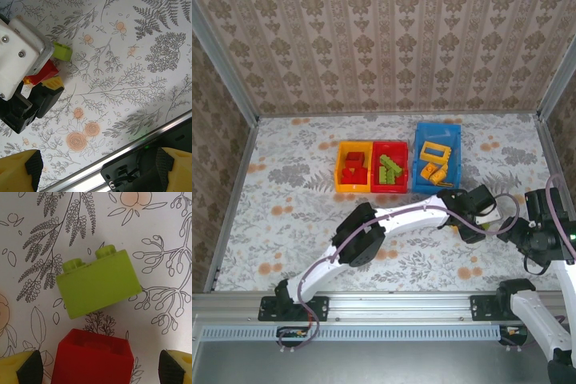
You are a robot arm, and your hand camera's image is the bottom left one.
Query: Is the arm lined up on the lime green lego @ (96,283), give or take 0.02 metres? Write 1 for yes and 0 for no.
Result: 0
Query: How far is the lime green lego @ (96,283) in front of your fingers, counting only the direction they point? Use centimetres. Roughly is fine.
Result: 1 centimetre
